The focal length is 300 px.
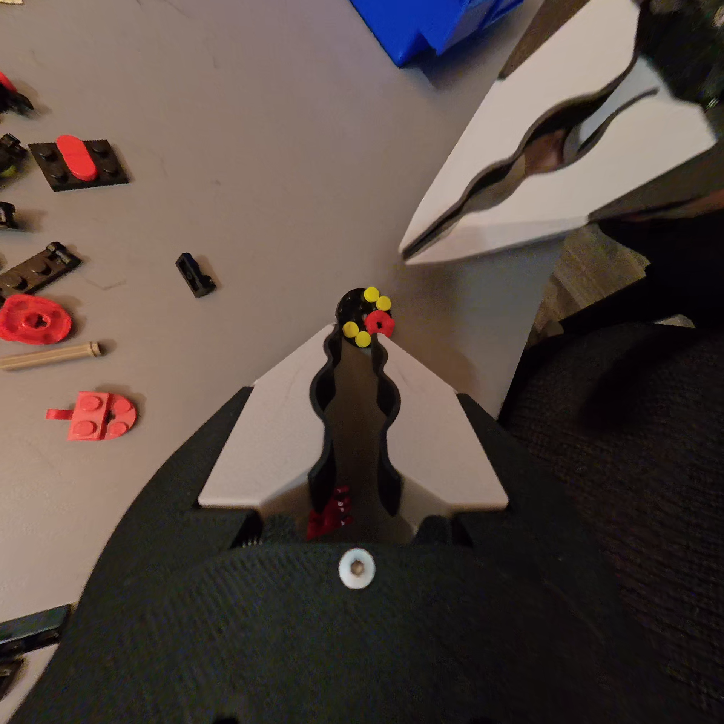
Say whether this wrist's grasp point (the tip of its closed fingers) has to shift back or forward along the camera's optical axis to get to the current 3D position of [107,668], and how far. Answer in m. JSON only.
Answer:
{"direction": "back", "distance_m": 0.113}

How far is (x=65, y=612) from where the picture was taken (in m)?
0.095

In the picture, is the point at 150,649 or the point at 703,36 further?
the point at 703,36

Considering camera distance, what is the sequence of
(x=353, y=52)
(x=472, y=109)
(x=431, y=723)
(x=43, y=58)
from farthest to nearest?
1. (x=472, y=109)
2. (x=353, y=52)
3. (x=43, y=58)
4. (x=431, y=723)

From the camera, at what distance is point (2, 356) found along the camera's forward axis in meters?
0.096

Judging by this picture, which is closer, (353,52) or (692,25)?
(692,25)

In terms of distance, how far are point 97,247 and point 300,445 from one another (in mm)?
113

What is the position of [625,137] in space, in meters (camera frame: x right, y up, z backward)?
(0.088, 0.075, -0.101)

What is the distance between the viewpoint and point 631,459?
14.9 cm

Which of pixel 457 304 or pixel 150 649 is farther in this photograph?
pixel 457 304

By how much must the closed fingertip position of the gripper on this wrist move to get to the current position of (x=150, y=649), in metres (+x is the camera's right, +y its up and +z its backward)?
(-0.029, -0.054, 0.111)

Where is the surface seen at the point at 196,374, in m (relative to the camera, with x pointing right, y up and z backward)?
(-0.067, -0.005, -0.123)

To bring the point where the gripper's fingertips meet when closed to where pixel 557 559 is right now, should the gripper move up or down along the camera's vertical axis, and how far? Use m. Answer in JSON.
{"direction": "down", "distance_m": 0.050}

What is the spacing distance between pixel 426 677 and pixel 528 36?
0.565 ft

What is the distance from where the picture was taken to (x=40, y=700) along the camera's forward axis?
0.131ft

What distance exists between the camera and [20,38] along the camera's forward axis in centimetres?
11.3

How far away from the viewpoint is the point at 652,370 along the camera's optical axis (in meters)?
0.184

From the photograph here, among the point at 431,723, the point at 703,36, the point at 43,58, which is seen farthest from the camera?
the point at 43,58

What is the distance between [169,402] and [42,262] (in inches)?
2.44

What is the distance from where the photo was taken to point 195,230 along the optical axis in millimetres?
132

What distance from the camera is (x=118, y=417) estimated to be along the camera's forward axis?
10.8 centimetres

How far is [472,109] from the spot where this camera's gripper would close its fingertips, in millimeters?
216

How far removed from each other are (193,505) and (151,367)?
7.6cm

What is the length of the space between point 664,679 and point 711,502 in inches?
2.95

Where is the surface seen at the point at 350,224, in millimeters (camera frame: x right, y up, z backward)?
(-6, 76, -169)

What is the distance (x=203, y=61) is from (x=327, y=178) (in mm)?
74

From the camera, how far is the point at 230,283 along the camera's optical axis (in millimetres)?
135
